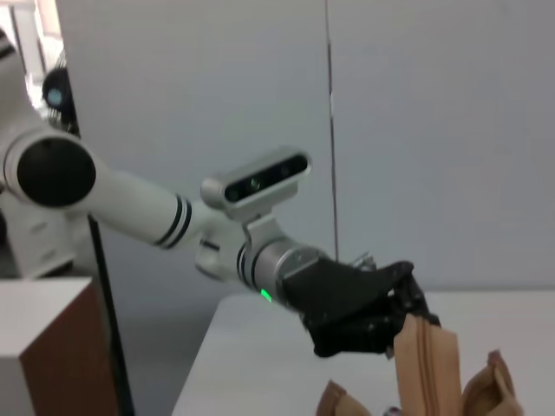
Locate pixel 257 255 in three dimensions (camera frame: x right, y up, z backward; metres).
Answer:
(-0.023, -0.040, -0.461)

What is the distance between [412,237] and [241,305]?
0.942 ft

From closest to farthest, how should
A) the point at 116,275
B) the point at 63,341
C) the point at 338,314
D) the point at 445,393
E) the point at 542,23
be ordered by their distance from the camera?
the point at 445,393, the point at 338,314, the point at 542,23, the point at 116,275, the point at 63,341

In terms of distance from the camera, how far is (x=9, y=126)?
439mm

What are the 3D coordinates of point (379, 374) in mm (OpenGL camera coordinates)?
(116, -199, -636)

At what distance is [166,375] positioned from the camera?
3.153ft

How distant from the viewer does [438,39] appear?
0.725m

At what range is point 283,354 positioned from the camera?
0.685m

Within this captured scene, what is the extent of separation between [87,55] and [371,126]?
0.427m

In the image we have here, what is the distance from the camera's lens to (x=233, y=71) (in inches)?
29.90

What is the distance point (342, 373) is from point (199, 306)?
34.1cm

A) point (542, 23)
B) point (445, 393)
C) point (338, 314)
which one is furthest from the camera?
point (542, 23)

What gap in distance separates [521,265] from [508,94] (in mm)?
267

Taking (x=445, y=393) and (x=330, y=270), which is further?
(x=330, y=270)

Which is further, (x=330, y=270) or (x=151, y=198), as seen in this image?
(x=151, y=198)

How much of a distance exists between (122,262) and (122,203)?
43.7 centimetres

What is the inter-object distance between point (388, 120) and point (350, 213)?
0.153 meters

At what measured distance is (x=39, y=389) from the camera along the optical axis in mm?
1137

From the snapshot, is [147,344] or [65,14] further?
[147,344]

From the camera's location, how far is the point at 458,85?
2.436 ft

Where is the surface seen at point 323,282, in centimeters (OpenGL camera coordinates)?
(3.1, -5.7, -40.7)

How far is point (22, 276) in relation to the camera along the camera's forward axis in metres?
2.603

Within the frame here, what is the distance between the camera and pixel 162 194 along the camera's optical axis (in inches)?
20.11
